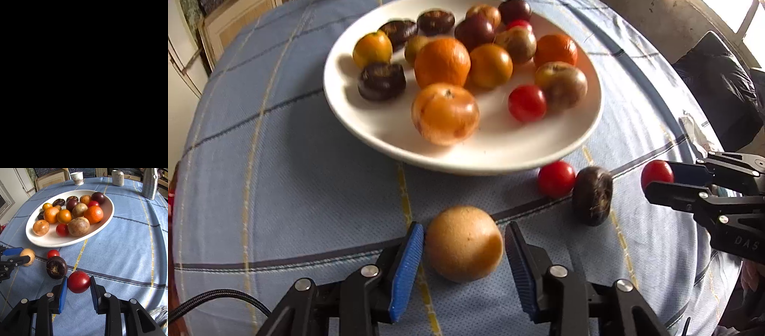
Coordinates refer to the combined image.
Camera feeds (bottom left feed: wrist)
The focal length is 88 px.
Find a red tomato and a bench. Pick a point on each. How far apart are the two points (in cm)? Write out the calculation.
Red tomato: at (79, 281), depth ≈ 10.6 cm
Bench: at (128, 247), depth ≈ 16.1 cm
Gap across the image ≈ 11.4 cm
Depth gap = 16.1 − 10.6 = 5.5 cm
Total distance = √(gap across the image² + depth gap²) = √(11.4² + 5.5²) = 12.7 cm
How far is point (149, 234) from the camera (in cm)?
16.1
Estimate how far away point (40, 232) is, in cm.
19.1
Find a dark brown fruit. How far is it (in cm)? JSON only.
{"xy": [57, 267], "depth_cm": 15.0}
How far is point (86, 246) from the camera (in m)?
0.184
